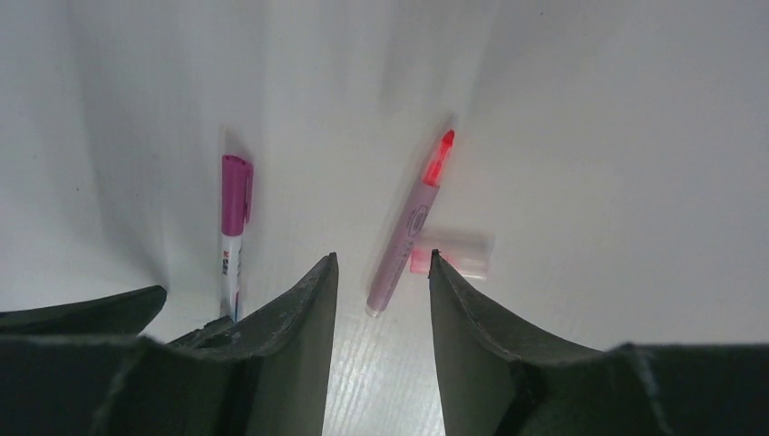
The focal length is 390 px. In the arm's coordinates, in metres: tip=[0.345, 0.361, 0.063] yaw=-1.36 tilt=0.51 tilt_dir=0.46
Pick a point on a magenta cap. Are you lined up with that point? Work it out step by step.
Magenta cap: at (236, 168)
Spot straight below the gripper: (397, 212)
Error right in the picture ≈ -0.079 m
Error up in the picture ≈ 0.022 m
Picture right, in the arm's axes = (cos(yaw), sin(yaw)) = (cos(-1.36), sin(-1.36)) = (0.209, -0.978)
Picture up, in the arm's axes = (-sin(yaw), cos(yaw)) = (0.978, 0.209)
Move = error right × picture right + error up × picture up = -0.079 × (0.209, -0.978) + 0.022 × (0.978, 0.209) = (0.005, 0.082) m
Target = tip + move = (0.345, 0.361) + (0.005, 0.082) = (0.350, 0.443) m
Length of the move = √(0.005² + 0.082²) = 0.082 m
Lined up (within 0.02 m)? 0.082 ≥ 0.02, so no
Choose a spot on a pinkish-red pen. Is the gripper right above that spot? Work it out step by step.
Pinkish-red pen: at (423, 194)
Spot straight below the gripper: (397, 212)
Error right in the picture ≈ 0.012 m
Error up in the picture ≈ 0.011 m
Picture right, in the arm's axes = (cos(yaw), sin(yaw)) = (cos(-1.36), sin(-1.36)) = (0.209, -0.978)
Picture up, in the arm's axes = (-sin(yaw), cos(yaw)) = (0.978, 0.209)
Move = error right × picture right + error up × picture up = 0.012 × (0.209, -0.978) + 0.011 × (0.978, 0.209) = (0.013, -0.009) m
Target = tip + move = (0.345, 0.361) + (0.013, -0.009) = (0.358, 0.352) m
Length of the move = √(0.013² + (-0.009)²) = 0.016 m
Lined up (within 0.02 m)? 0.016 < 0.02, so yes
